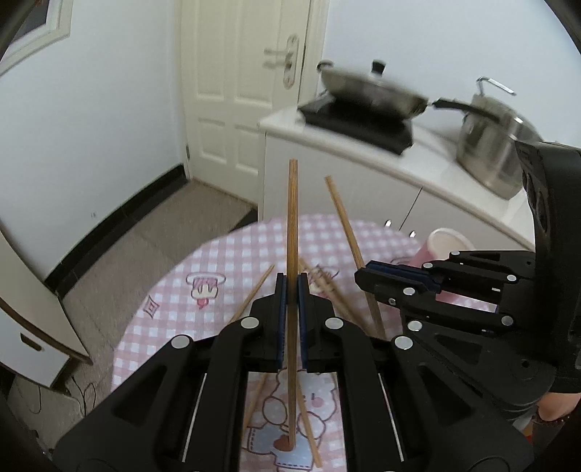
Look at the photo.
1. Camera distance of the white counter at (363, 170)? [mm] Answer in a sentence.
Relative to the camera, the white counter at (363, 170) sits at a depth of 453mm.
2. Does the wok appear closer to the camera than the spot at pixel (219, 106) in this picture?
Yes.
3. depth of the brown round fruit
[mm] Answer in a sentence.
I don't see a brown round fruit.
